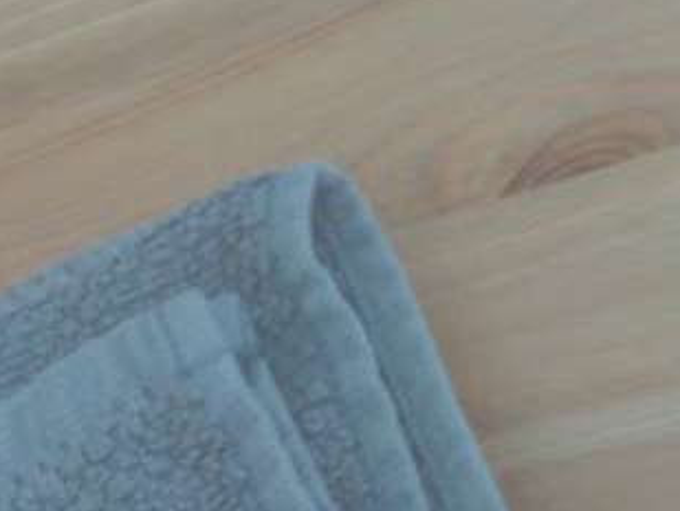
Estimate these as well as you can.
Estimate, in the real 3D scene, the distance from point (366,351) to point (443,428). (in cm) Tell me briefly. Estimated: 1.8cm.
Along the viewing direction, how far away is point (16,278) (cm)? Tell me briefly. I'd say 25.7cm.
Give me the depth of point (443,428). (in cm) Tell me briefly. Close to 21.8cm.
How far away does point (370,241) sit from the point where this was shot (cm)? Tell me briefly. It's 22.9cm away.
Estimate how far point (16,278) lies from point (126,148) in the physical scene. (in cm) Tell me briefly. Around 3.3cm.
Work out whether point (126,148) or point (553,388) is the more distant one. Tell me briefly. Point (126,148).
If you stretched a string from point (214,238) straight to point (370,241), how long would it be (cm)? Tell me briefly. Close to 2.8cm.
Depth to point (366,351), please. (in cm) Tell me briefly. Somewhere near 22.2cm.
